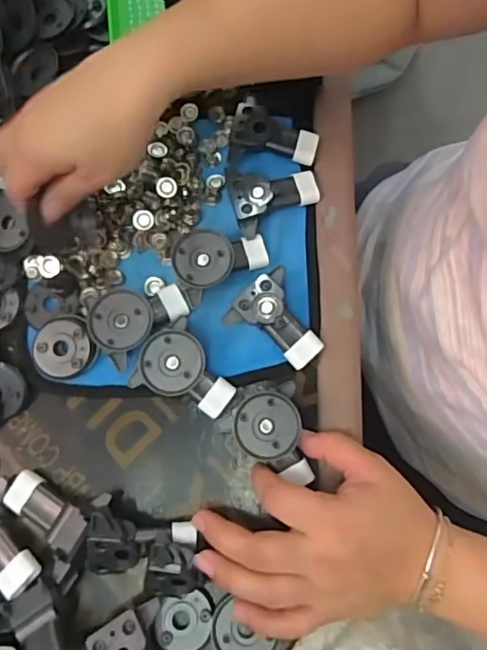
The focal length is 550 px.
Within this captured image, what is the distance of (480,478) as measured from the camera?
42.7 centimetres

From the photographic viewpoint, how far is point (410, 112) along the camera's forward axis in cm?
85.4

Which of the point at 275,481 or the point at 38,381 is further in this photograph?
the point at 38,381

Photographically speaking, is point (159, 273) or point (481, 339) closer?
point (481, 339)

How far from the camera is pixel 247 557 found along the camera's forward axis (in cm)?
32.1

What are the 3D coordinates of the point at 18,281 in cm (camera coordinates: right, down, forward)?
(-16.3, -3.2, 40.4)

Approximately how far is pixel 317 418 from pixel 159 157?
22.5 cm

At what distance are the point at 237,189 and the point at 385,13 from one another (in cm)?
14.6

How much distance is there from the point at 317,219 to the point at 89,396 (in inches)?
8.15

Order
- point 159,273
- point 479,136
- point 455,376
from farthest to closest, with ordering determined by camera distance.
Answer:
point 159,273
point 455,376
point 479,136

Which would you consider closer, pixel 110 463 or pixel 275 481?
pixel 275 481

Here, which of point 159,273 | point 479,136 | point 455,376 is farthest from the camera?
point 159,273

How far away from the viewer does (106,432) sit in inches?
15.26

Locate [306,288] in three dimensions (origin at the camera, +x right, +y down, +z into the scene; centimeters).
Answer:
(4.6, -2.8, 39.9)

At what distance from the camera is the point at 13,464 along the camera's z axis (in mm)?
386

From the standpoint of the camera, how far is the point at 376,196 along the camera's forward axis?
21.44 inches

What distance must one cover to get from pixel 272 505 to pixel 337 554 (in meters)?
0.045

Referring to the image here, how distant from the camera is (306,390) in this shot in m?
0.389

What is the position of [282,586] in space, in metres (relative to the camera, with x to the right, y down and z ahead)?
(0.022, 0.146, 0.319)

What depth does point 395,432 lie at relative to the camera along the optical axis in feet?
1.645

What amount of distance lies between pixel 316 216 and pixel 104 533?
257 millimetres

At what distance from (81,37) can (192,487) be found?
35.0 cm

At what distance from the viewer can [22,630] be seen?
13.57 inches
